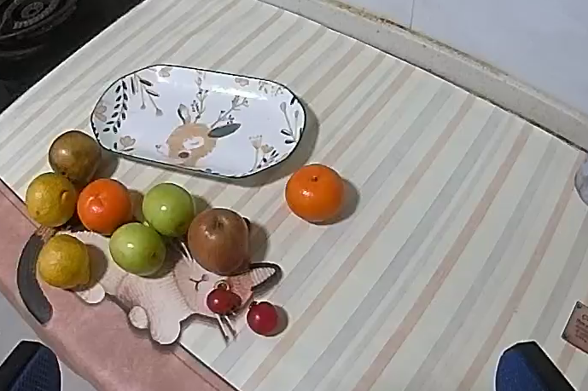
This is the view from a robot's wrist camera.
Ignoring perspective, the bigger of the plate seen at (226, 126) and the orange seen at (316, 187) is the plate.
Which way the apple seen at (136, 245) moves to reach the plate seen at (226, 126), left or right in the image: right.
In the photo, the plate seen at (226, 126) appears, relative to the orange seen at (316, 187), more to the left.
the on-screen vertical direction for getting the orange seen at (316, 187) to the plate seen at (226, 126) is up
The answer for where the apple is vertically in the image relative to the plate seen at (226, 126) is down.
